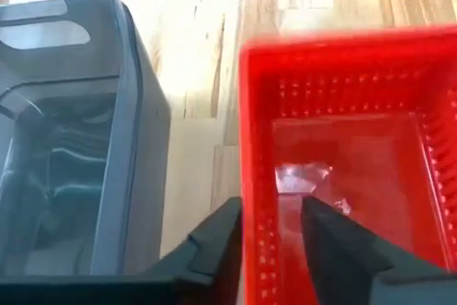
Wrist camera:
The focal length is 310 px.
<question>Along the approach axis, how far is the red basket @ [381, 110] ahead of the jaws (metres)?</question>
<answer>about 0.098 metres</answer>
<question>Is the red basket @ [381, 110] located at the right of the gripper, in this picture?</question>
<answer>yes</answer>
